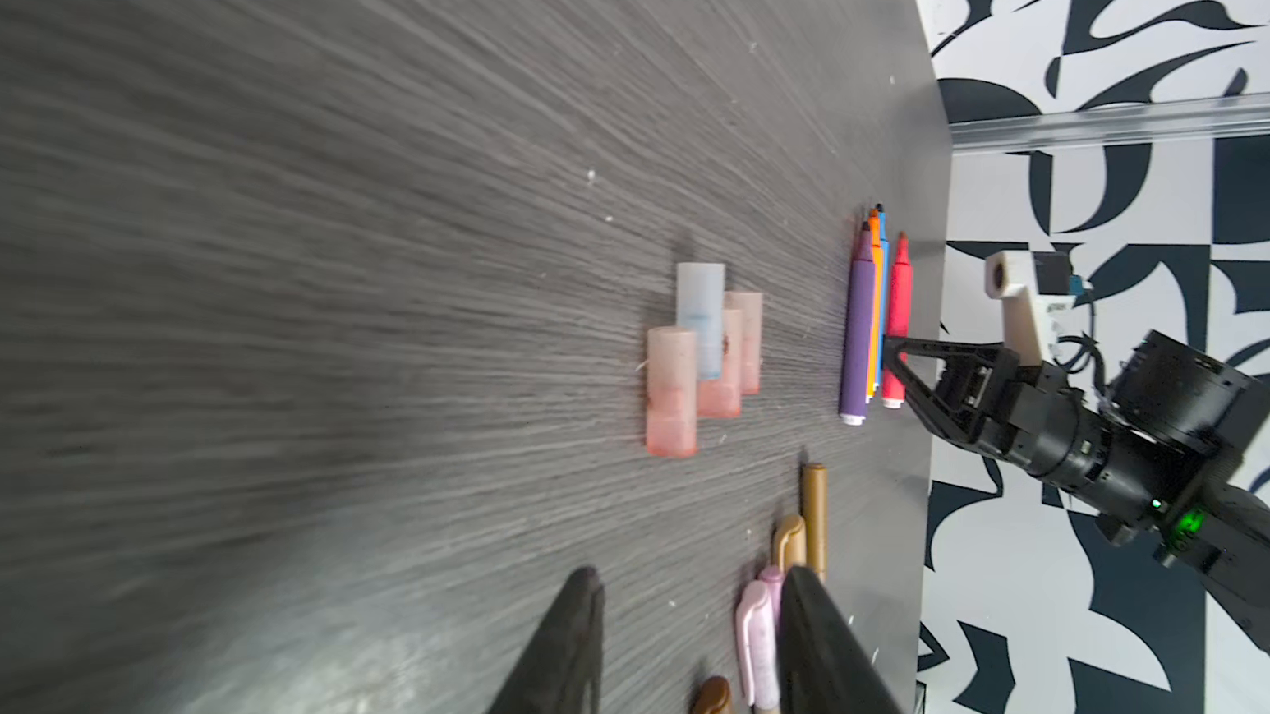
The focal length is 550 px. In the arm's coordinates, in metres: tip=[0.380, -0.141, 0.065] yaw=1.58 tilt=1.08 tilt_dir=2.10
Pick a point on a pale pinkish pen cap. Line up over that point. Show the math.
Pale pinkish pen cap: at (670, 342)
Where the gripper would land: (478, 532)
Error right in the image ≈ 0.061 m
Error up in the image ≈ 0.034 m
Image right, in the arm's axes = (cos(yaw), sin(yaw)) = (cos(1.58), sin(1.58)) = (-0.009, 1.000)
Image up, in the arm's axes = (-sin(yaw), cos(yaw)) = (-1.000, -0.009)
Move = error right × image right + error up × image up = 0.061 × (-0.009, 1.000) + 0.034 × (-1.000, -0.009) = (-0.035, 0.061) m
New position = tip + move = (0.380, -0.141) + (-0.035, 0.061) = (0.345, -0.080) m
Length of the move = √((-0.035)² + 0.061²) = 0.070 m
Lined up already (within 0.02 m)? 0.070 ≥ 0.02, so no
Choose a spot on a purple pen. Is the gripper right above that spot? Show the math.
Purple pen: at (862, 270)
Where the gripper would land: (478, 532)
Error right in the image ≈ 0.284 m
Error up in the image ≈ 0.057 m
Image right, in the arm's axes = (cos(yaw), sin(yaw)) = (cos(1.58), sin(1.58)) = (-0.009, 1.000)
Image up, in the arm's axes = (-sin(yaw), cos(yaw)) = (-1.000, -0.009)
Move = error right × image right + error up × image up = 0.284 × (-0.009, 1.000) + 0.057 × (-1.000, -0.009) = (-0.060, 0.283) m
New position = tip + move = (0.380, -0.141) + (-0.060, 0.283) = (0.320, 0.142) m
Length of the move = √((-0.060)² + 0.283²) = 0.289 m
Lined up (within 0.02 m)? 0.289 ≥ 0.02, so no
